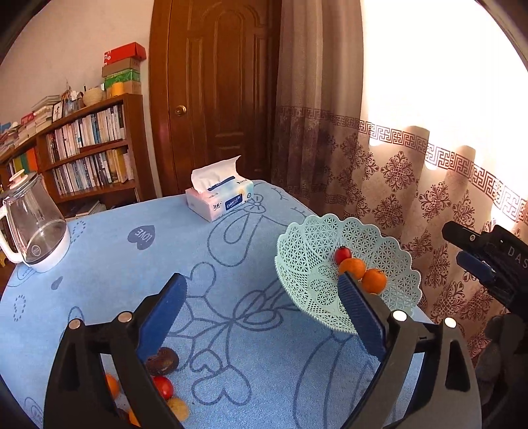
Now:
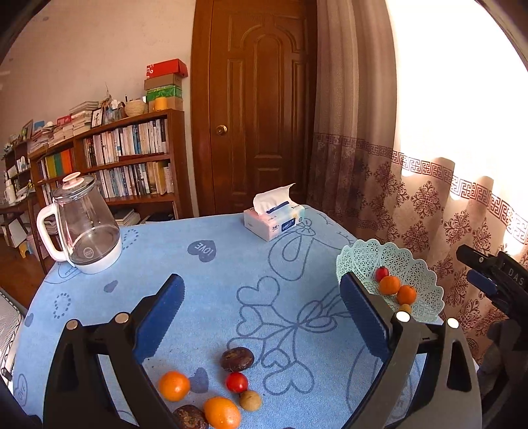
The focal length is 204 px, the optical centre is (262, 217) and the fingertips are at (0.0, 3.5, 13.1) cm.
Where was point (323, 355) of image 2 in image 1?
[263, 359]
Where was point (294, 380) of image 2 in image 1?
[227, 389]
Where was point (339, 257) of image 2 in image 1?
[283, 236]
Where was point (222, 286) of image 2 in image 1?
[155, 276]
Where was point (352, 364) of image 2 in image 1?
[301, 371]
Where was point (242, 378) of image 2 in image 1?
[166, 383]
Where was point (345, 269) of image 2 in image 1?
[294, 251]
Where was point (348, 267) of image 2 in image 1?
[300, 249]
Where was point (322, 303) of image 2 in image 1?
[266, 294]
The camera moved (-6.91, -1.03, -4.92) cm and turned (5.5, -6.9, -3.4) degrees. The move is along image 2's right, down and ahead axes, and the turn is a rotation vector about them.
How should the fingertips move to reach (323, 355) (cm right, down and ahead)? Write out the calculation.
In image 1: (263, 359)
Lens distortion: too large to triangulate
Depth ≈ 21.8 cm
Right of the camera ≈ 8.3 cm
Down from the camera ≈ 18.5 cm
Offset = (right, down, depth) − fingertips = (8.3, 18.5, 21.8) − (0.0, 3.5, 13.1) = (8.3, 15.0, 8.7) cm
Between the fingers? no
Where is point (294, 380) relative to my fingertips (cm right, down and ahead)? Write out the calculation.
In image 1: (227, 389)
Lens distortion: too large to triangulate
Depth ≈ 18.8 cm
Right of the camera ≈ 4.0 cm
Down from the camera ≈ 20.0 cm
Offset = (right, down, depth) − fingertips = (4.0, 20.0, 18.8) − (0.0, 3.5, 13.1) = (4.0, 16.5, 5.7) cm
Between the fingers? no
